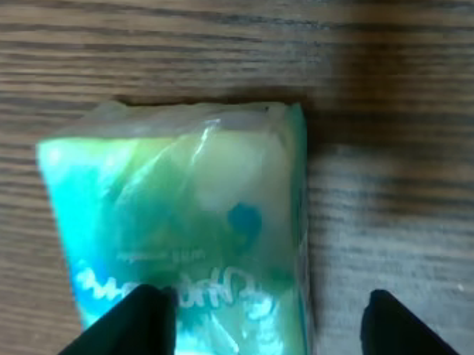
Question: How far do you have to raise or lower the gripper, in its own frame, to point straight at the green packet? Roughly is fine.
Answer: Up 3 cm.

Question: Estimate the camera's range to the green packet. Roughly is fine.
Answer: 9 cm.

Question: In this picture, the green packet is left of the gripper or right?
Answer: Left.

